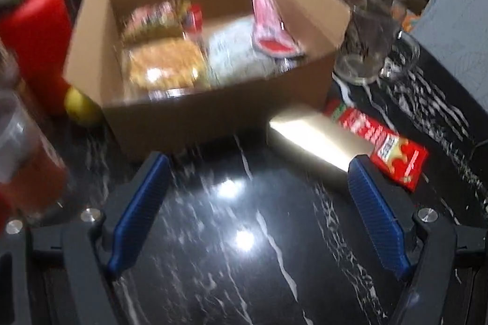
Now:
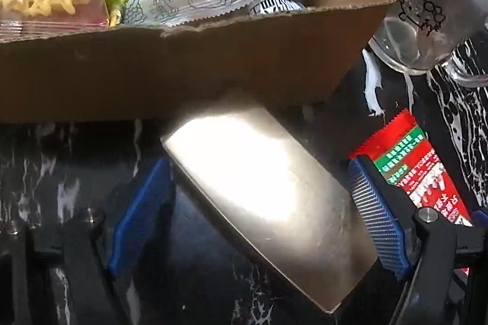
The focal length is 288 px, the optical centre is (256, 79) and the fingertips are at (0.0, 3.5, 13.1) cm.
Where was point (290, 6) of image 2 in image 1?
[294, 64]
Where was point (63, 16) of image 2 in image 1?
[186, 88]
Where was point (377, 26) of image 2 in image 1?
[333, 64]
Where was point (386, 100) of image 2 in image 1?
[356, 99]
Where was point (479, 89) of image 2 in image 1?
[414, 78]
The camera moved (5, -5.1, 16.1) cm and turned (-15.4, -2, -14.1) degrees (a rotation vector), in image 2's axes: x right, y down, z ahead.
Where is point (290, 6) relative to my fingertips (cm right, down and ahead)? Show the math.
Same point in image 1: (294, 64)
Lens distortion: small
With the camera's turn undone = (294, 64) rotated by (15.4, 2, 14.1) degrees = (319, -4)
Shift in x = 319 - 290 = 29 px
Pixels from centre = 319 - 256 = 63 px
Depth = (focal length · move right - pixels from centre · move ahead) / shift = (288 · 5 - 63 · 16.1) / 29 = (1440 - 1014.3) / 29 = 425.7 / 29 = 14.7 cm
Right of the camera ≈ 1.8 cm
Down from the camera ≈ -3.9 cm
From the fingertips = (right, down, depth) - fingertips = (1.8, -3.9, 14.7) - (0.0, 3.5, 13.1) = (1.8, -7.4, 1.6) cm
Between the fingers? no
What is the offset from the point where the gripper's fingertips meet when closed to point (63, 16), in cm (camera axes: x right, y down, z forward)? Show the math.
Same point in image 1: (186, 88)
Lens distortion: too large to triangulate
Estimated depth ≈ 12.6 cm
Right of the camera ≈ -10.3 cm
Down from the camera ≈ -3.4 cm
From the fingertips = (right, down, depth) - fingertips = (-10.3, -3.4, 12.6) - (0.0, 3.5, 13.1) = (-10.3, -6.9, -0.5) cm
Between the fingers? no
